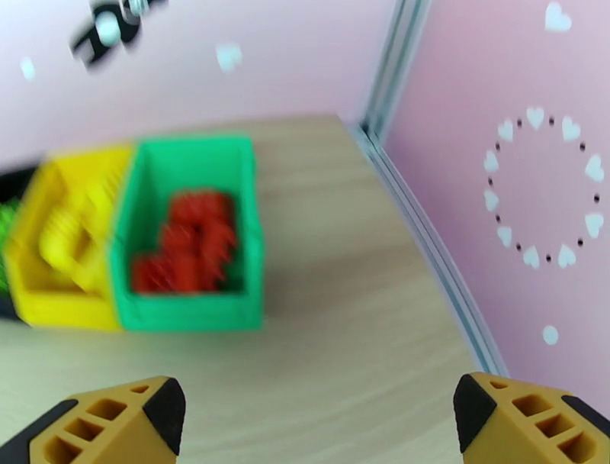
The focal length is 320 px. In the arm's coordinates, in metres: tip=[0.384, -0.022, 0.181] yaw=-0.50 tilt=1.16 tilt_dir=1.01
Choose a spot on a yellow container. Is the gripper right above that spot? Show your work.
Yellow container: pixel (49, 300)
Spot straight below the gripper: (284, 434)
Gap right in the picture ≈ -0.211 m
Gap up in the picture ≈ 0.063 m
Picture right, in the arm's axes = (cos(yaw), sin(yaw)) = (cos(-0.50), sin(-0.50)) = (0.878, -0.479)
Picture up, in the arm's axes = (-sin(yaw), cos(yaw)) = (0.479, 0.878)
Move = gap right · picture right + gap up · picture up = -0.211 · (0.878, -0.479) + 0.063 · (0.479, 0.878) = (-0.155, 0.156) m
New position = tip + move = (0.384, -0.022) + (-0.155, 0.156) = (0.229, 0.134) m
Length of the move = √((-0.155)² + 0.156²) = 0.220 m
Lined up (within 0.02 m)? 0.220 ≥ 0.02, so no
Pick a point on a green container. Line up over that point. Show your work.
Green container: pixel (178, 163)
Spot straight below the gripper: (284, 434)
Gap right in the picture ≈ -0.125 m
Gap up in the picture ≈ 0.226 m
Picture right, in the arm's axes = (cos(yaw), sin(yaw)) = (cos(-0.50), sin(-0.50)) = (0.878, -0.479)
Picture up, in the arm's axes = (-sin(yaw), cos(yaw)) = (0.479, 0.878)
Move = gap right · picture right + gap up · picture up = -0.125 · (0.878, -0.479) + 0.226 · (0.479, 0.878) = (-0.001, 0.258) m
New position = tip + move = (0.384, -0.022) + (-0.001, 0.258) = (0.383, 0.236) m
Length of the move = √((-0.001)² + 0.258²) = 0.258 m
Lined up before moving (within 0.02 m)? 0.258 ≥ 0.02, so no
